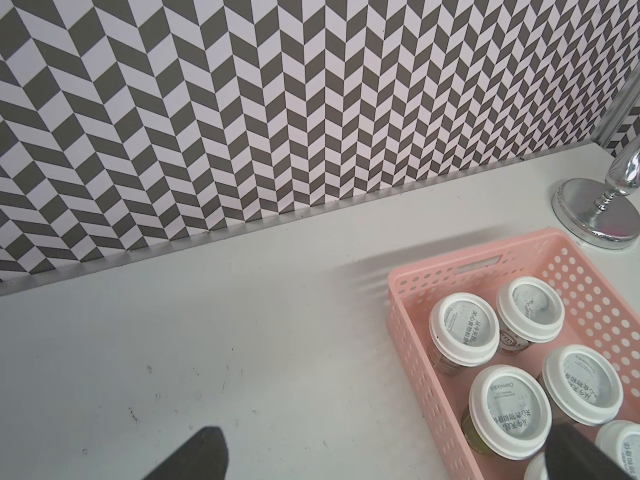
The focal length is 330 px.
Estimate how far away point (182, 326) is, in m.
0.382
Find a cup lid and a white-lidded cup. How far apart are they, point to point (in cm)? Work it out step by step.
Cup lid: pixel (511, 416), depth ≈ 30.0 cm
White-lidded cup: pixel (531, 310), depth ≈ 37.9 cm
Gap in the image plane ≈ 9.3 cm
Depth gap = 37.9 - 30.0 = 7.9 cm
Total distance = √(gap in the image plane² + depth gap²) = √(9.3² + 7.9²) = 12.2 cm
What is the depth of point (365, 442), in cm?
33.2
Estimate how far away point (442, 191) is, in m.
0.583
